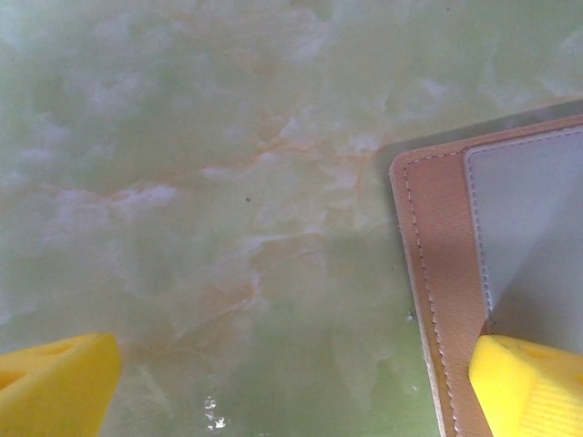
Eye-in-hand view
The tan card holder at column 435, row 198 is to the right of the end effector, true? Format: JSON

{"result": true}

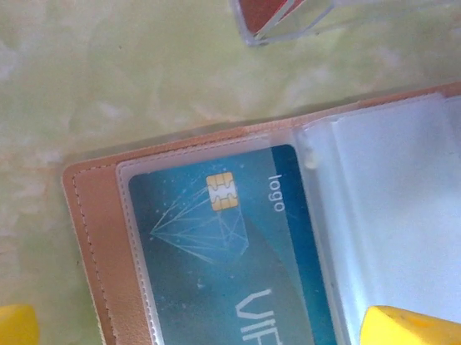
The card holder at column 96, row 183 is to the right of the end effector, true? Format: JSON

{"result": false}

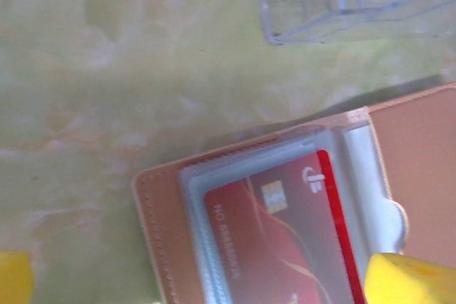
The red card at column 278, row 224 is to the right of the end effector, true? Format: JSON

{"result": true}

